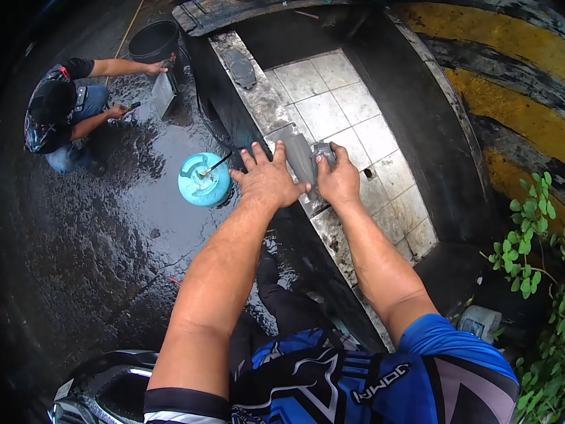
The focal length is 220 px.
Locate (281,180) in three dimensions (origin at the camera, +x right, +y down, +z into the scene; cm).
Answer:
(-0.1, -5.3, 36.6)

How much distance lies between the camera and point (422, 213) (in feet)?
3.193

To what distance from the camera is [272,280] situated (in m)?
1.169

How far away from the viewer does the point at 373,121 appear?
3.013 feet

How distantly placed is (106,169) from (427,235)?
1946 mm

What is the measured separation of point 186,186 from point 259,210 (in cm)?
65.4

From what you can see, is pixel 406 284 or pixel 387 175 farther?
pixel 387 175

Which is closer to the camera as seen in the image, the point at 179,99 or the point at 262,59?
the point at 262,59

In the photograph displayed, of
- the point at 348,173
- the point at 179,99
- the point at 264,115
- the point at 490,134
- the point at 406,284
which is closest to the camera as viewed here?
the point at 406,284

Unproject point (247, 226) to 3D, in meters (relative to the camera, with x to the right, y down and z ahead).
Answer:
(-0.049, 0.020, 0.301)

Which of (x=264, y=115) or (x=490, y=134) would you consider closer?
(x=264, y=115)

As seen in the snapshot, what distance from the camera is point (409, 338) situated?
0.217 m

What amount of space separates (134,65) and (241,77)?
0.763 meters

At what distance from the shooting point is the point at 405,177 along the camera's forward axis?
3.148ft

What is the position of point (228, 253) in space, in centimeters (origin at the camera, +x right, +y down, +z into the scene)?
(-7.0, 5.2, 26.8)

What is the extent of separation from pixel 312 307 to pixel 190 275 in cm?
57.2

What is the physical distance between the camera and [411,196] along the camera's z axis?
3.170 ft

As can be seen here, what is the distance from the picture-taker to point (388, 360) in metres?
0.200

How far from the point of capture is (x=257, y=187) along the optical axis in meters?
0.350

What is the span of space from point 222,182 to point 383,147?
764 mm

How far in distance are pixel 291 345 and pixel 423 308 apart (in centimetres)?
37.2

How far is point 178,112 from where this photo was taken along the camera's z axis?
1135mm

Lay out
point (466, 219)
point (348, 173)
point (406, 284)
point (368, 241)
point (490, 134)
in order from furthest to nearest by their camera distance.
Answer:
1. point (466, 219)
2. point (490, 134)
3. point (348, 173)
4. point (368, 241)
5. point (406, 284)
